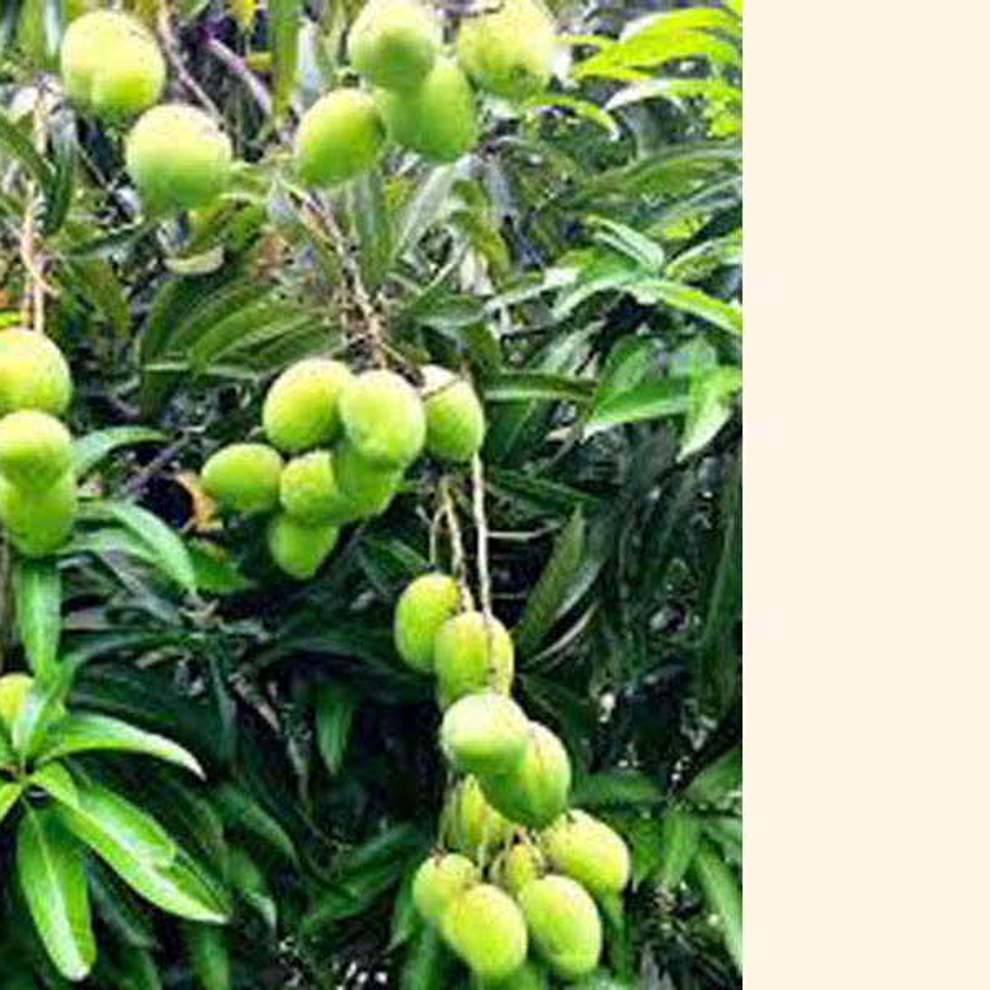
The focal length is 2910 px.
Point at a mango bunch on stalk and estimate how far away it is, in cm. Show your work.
Position in the image: (340, 451)
Endpoints: (221, 507), (469, 385)
Size in pixels = sqrt((469 - 221)^2 + (507 - 385)^2) = 276 px
Physical size: about 22.9 cm
Distance from the camera = focal length * physical size / size in pixels = 2910 * 22.9 / 276 = 241.4 cm
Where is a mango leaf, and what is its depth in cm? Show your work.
Position in the image: (111, 740)
Endpoints: (48, 731), (200, 764)
Size in pixels = sqrt((200 - 48)^2 + (764 - 731)^2) = 156 px
Physical size: about 12.4 cm
Distance from the camera = focal length * physical size / size in pixels = 2910 * 12.4 / 156 = 231.3 cm
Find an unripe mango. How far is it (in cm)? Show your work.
Position in the image: (179, 157)
Endpoints: (132, 127), (225, 187)
Size in pixels = sqrt((225 - 132)^2 + (187 - 127)^2) = 111 px
Physical size: about 8.8 cm
Distance from the camera = focal length * physical size / size in pixels = 2910 * 8.8 / 111 = 230.7 cm
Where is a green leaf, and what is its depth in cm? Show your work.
Position in the image: (56, 891)
Endpoints: (35, 810), (78, 979)
Size in pixels = sqrt((78 - 35)^2 + (979 - 810)^2) = 174 px
Physical size: about 13.6 cm
Distance from the camera = focal length * physical size / size in pixels = 2910 * 13.6 / 174 = 227.4 cm
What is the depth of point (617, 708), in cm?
280.8
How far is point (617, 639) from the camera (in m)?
2.664
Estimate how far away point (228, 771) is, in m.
2.604
